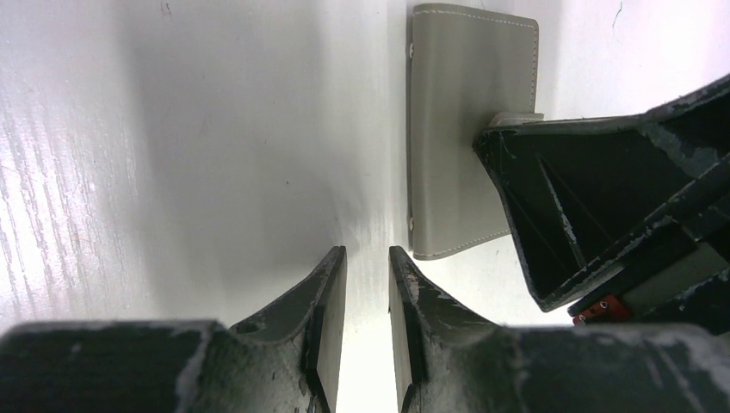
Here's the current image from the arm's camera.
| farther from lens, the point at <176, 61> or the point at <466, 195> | The point at <466, 195> |
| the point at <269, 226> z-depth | 13.5 cm |
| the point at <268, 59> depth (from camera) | 12.4 cm |
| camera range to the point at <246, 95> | 12.3 cm |
